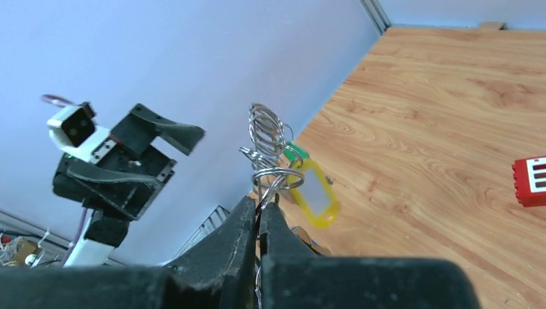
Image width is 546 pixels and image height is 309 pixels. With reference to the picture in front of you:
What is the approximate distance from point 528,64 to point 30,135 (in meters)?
1.015

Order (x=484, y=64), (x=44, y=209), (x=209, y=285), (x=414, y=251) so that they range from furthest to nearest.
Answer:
(x=44, y=209) > (x=484, y=64) > (x=414, y=251) > (x=209, y=285)

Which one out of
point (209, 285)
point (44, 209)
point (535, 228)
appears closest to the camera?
point (209, 285)

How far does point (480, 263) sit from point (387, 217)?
0.567ft

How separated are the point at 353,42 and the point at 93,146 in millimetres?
802

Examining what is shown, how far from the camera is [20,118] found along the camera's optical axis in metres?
0.721

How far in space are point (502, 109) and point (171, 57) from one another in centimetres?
69.7

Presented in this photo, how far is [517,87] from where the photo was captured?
1.977ft

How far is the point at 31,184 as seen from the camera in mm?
771

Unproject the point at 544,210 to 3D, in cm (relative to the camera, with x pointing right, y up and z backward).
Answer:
(37.9, -7.9, -46.6)

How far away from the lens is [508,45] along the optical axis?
66.7 cm

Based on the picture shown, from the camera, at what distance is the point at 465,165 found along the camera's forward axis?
0.580 m

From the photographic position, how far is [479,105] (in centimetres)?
63.2

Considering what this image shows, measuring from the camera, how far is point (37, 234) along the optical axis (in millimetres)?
797

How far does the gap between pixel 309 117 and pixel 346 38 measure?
252 mm

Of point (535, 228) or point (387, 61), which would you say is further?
point (387, 61)

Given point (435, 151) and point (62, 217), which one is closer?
point (435, 151)

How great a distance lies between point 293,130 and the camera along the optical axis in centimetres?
101.9

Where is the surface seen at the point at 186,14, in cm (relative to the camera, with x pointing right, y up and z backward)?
(-20.0, 32.4, -79.0)

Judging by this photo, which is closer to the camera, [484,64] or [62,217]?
[484,64]

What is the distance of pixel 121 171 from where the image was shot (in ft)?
1.445

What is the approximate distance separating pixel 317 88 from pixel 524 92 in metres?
0.524

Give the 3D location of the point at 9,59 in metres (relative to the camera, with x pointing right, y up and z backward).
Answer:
(-0.530, 0.191, -0.681)
